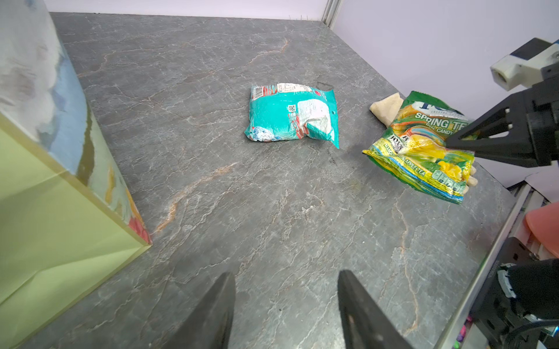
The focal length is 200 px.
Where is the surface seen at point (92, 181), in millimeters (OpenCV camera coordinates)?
(-115, 5, 118)

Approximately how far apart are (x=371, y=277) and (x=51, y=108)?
308 millimetres

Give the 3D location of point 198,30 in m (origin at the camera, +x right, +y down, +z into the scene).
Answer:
(-0.190, -0.298, 0.443)

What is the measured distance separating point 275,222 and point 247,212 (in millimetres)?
37

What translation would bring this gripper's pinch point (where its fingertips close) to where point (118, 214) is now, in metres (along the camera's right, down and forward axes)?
(-0.120, -0.021, 0.050)

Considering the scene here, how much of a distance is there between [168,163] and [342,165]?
262 millimetres

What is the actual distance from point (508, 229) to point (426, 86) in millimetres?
384

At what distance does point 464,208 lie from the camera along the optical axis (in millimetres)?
357

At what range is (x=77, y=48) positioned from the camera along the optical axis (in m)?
0.321

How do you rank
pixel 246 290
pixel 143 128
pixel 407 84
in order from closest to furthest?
pixel 246 290 < pixel 143 128 < pixel 407 84

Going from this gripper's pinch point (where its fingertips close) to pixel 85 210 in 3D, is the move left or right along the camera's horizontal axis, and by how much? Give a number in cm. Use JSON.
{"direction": "left", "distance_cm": 12.2}

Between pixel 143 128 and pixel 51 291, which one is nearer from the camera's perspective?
pixel 51 291

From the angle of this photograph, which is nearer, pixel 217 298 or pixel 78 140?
pixel 217 298

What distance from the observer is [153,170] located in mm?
246

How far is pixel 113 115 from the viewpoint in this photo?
0.273m

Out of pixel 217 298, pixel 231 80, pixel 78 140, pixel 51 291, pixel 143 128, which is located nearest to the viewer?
pixel 217 298

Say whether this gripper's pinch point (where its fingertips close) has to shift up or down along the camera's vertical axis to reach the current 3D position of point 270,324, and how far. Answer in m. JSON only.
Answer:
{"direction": "down", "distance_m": 0.090}

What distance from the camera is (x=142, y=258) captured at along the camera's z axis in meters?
0.196

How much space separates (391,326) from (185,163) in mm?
265

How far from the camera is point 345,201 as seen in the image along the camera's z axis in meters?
0.296

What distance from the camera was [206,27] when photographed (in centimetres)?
46.0

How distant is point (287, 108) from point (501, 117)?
26.7 cm

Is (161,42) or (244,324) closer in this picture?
(244,324)

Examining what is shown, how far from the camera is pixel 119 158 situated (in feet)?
0.796

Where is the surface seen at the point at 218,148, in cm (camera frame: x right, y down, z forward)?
(-9.5, -3.2, 28.9)

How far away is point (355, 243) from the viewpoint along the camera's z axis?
26.4 centimetres

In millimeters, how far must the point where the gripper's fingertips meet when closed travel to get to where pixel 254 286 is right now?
133
